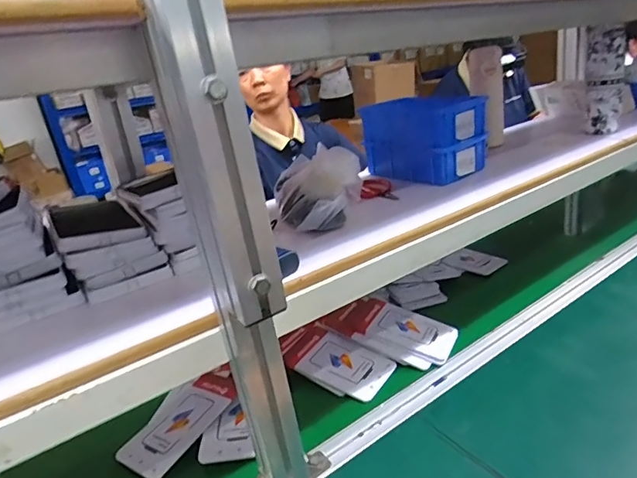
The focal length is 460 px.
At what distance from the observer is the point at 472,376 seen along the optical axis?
63.7cm

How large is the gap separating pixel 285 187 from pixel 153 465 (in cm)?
38.4

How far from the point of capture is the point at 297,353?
71.3 centimetres

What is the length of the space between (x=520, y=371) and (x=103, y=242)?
0.555 metres

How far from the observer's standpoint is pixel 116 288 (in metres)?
0.530

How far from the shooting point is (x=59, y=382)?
15.55 inches

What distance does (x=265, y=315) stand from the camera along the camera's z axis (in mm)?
390

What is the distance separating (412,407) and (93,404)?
38.1 centimetres

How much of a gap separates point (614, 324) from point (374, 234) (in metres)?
0.424

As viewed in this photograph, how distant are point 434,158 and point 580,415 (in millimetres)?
409

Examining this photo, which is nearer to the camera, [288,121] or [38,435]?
[38,435]

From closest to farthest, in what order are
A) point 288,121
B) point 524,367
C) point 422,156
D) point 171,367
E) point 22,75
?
1. point 22,75
2. point 171,367
3. point 524,367
4. point 422,156
5. point 288,121

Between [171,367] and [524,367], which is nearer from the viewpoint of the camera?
[171,367]

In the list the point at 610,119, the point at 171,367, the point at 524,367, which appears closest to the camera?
the point at 171,367

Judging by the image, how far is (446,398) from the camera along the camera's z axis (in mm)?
605

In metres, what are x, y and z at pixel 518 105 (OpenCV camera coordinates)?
(0.761, -0.509, 1.706)

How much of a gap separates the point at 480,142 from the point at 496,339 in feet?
1.069

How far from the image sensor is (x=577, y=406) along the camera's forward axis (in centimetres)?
55.6

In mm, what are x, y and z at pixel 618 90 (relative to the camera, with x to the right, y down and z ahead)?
(588, -292, 860)

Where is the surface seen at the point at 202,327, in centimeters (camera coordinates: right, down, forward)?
(-11.0, 8.5, 45.6)

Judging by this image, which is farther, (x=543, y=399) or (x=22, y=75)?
(x=543, y=399)

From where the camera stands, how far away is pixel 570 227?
112.5 centimetres

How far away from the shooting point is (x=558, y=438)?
1.692ft
